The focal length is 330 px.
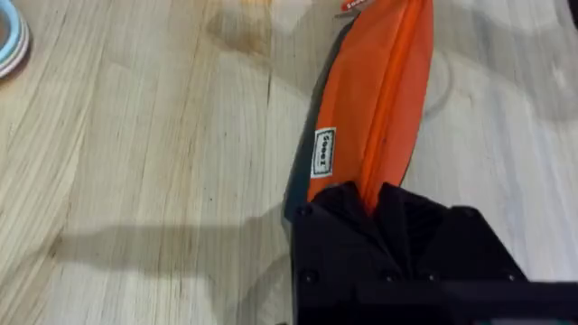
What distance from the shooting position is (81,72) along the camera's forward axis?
258 mm

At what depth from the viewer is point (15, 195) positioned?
0.225m

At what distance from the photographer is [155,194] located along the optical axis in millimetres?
245

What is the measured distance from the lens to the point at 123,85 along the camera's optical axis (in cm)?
26.3

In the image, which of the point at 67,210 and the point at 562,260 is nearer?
the point at 67,210

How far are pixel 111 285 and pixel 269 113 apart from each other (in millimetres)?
175

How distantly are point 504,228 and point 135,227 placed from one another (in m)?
0.317

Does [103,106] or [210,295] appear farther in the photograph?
[103,106]

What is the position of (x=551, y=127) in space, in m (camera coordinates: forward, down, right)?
(0.352, -0.041, 0.284)

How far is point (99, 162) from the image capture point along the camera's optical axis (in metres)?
0.243

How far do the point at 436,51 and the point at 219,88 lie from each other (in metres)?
0.232

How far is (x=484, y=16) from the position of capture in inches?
14.87

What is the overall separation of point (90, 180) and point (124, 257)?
0.202 ft

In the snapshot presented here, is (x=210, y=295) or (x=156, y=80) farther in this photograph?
(x=156, y=80)

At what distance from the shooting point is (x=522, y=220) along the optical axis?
1.018 feet

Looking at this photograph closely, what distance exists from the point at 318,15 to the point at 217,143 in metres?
0.167

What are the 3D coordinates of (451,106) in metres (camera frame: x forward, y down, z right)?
(0.330, -0.059, 0.165)

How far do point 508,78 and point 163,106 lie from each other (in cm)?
35.6

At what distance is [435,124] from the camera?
0.320 meters

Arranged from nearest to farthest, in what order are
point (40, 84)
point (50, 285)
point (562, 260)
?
1. point (50, 285)
2. point (40, 84)
3. point (562, 260)

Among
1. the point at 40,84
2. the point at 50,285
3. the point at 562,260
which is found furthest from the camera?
the point at 562,260

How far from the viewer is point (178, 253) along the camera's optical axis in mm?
237

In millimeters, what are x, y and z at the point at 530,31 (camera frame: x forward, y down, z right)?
(388, -159, 288)
